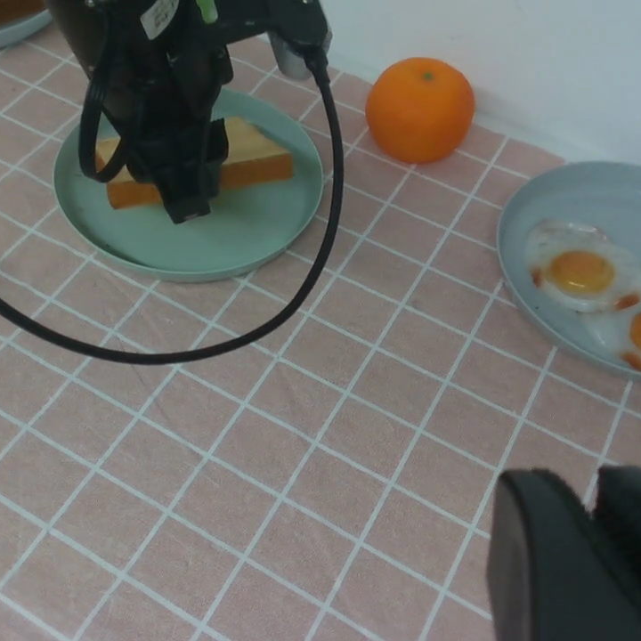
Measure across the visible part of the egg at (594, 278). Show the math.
Physical size ≈ 8.4 cm
Edges: (531, 231), (630, 306)
Size in the image = √((630 - 531)² + (306 - 231)²) = 124 px
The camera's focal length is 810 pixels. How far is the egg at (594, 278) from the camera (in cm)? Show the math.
Depth = focal length · physical size / size in the image = 810 · 8.4 / 124 = 54.9 cm
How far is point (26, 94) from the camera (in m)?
0.644
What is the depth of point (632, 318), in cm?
52.5
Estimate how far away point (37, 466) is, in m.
0.452
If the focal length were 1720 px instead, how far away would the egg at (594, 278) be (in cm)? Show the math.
Depth = focal length · physical size / size in the image = 1720 · 8.4 / 124 = 116.5 cm
